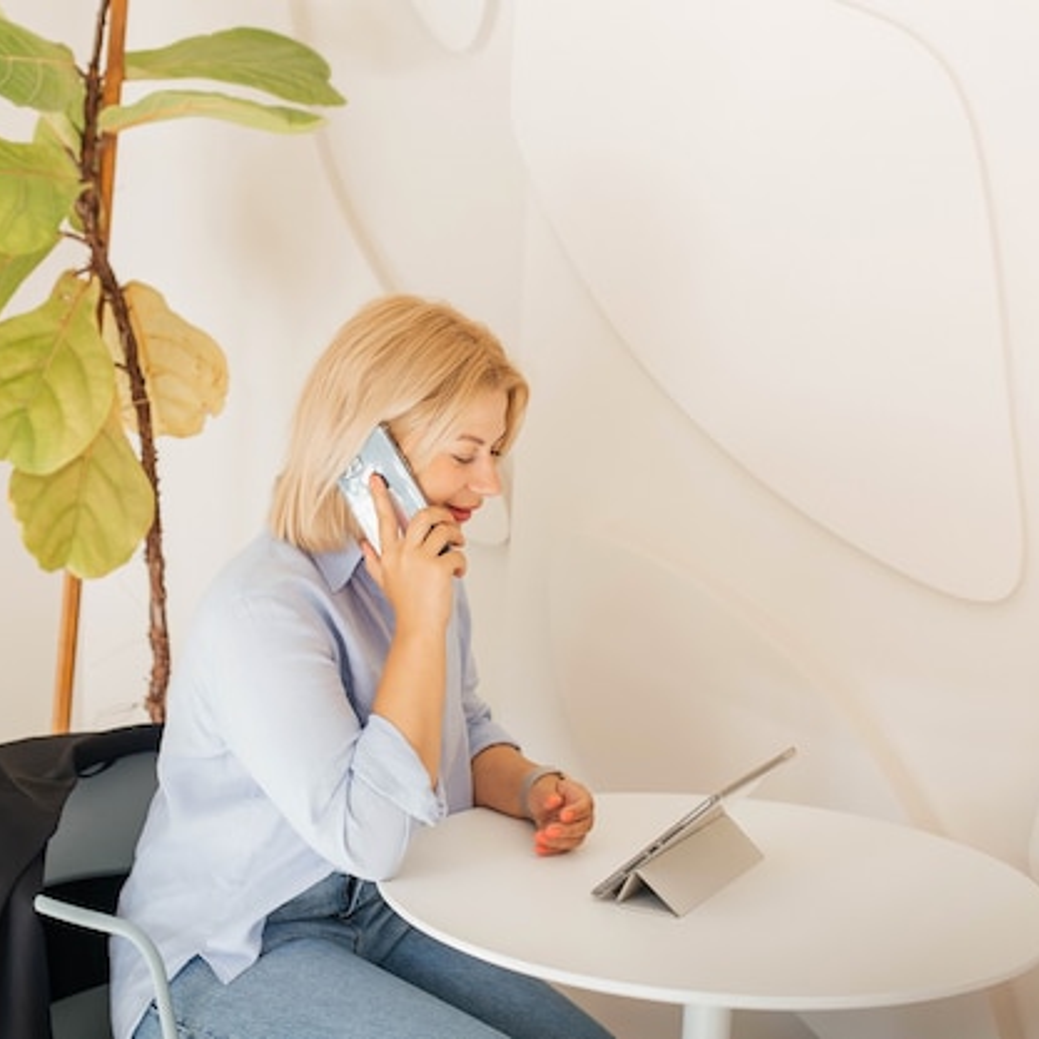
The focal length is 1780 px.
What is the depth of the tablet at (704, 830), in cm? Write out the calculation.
Opposite edges: (603, 900), (794, 747)
Real span ~ 24.9 cm
Apparent span = sqrt((794 - 603)**2 + (900 - 747)**2) = 245 px
Distance = focal length * real span / apparent span = 1780 * 24.9 / 245 = 180.9 cm
